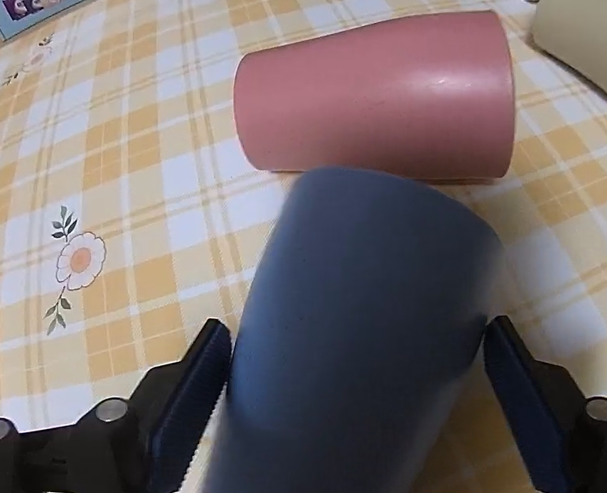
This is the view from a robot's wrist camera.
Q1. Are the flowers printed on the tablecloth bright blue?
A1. No, the printed flowers are pale pink or white with peach centers.

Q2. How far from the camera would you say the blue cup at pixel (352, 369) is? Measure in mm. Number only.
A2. 87

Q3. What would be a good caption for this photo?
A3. A gripper closes around a blue cup on a yellow checked tablecloth.

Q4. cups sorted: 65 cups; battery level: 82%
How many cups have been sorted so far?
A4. 65 cups

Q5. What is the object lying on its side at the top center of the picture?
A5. A pink cup

